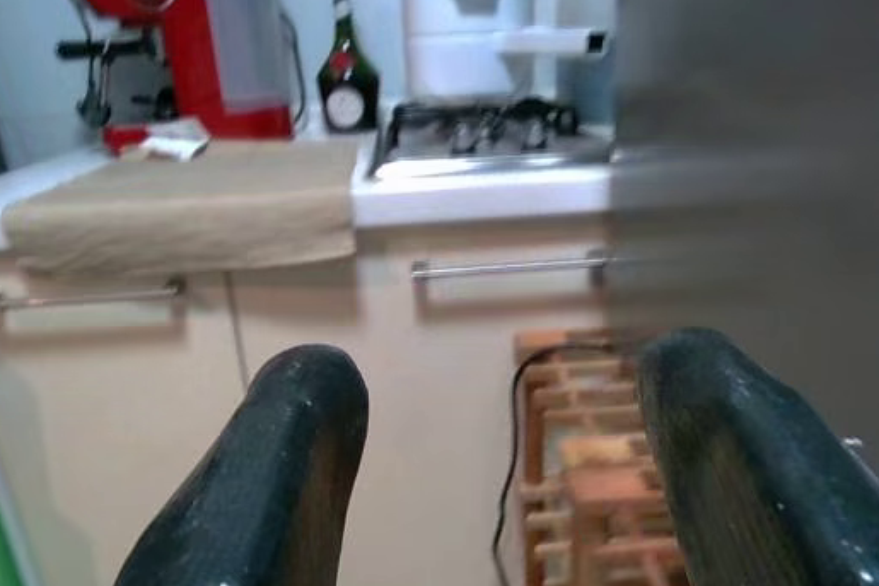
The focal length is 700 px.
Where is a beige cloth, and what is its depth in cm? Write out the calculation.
Pixel: (190, 205)
Edge pixels: (2, 221), (351, 197)
Apparent span = sqrt((351 - 2)**2 + (221 - 197)**2) = 350 px
Physical span ~ 33.1 cm
Distance from the camera = focal length * physical span / apparent span = 700 * 33.1 / 350 = 66.2 cm
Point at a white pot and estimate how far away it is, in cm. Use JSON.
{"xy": [466, 35], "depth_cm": 90.0}
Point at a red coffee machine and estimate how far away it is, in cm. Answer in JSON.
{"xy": [176, 16], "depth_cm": 90.2}
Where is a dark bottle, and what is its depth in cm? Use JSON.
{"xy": [340, 58], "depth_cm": 103.3}
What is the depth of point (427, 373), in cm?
75.1
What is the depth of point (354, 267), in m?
0.70
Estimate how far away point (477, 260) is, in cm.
70.7
